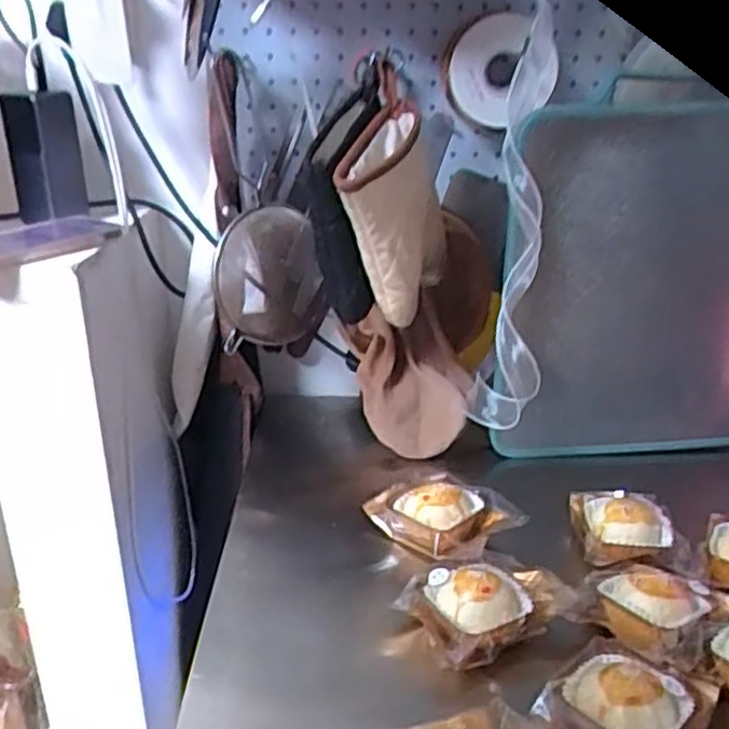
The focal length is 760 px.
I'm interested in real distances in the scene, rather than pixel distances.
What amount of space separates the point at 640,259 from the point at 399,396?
0.948 feet

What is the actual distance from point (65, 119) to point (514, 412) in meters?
0.56

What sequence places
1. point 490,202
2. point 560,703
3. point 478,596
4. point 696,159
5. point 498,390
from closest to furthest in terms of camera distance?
point 560,703
point 478,596
point 696,159
point 498,390
point 490,202

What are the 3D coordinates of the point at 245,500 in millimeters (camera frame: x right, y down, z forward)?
(-144, 165, 919)

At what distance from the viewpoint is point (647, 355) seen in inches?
29.25

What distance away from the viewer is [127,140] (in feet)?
2.71

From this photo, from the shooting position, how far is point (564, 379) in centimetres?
75.6

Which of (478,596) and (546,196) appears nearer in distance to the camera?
(478,596)

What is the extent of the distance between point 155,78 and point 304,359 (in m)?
0.37

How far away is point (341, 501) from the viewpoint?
0.91 m

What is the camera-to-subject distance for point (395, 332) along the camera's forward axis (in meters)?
0.83

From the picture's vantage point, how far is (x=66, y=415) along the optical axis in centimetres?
74.0

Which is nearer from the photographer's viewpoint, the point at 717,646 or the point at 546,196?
the point at 717,646

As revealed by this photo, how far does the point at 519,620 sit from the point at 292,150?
570 millimetres

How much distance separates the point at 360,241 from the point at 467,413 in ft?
0.70

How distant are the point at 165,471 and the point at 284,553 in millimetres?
182

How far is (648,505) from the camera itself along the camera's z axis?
2.119ft

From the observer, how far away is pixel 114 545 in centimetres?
80.4

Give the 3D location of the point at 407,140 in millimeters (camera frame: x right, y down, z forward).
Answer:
(37, -197, 669)

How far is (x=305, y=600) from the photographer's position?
93.8 cm

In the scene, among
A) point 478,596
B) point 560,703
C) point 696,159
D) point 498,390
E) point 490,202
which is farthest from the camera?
point 490,202

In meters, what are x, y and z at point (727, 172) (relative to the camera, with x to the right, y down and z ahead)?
(0.313, -0.166, 0.655)
